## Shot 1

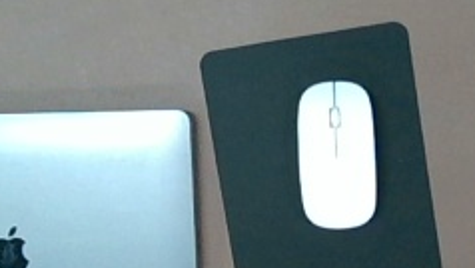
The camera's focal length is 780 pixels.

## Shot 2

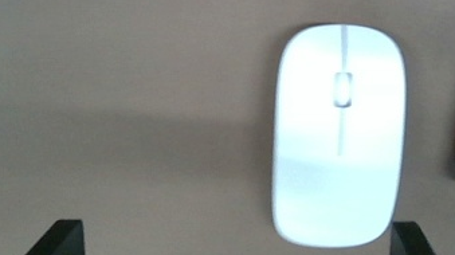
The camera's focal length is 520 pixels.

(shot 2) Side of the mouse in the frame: right.
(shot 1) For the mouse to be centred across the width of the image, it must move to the left.
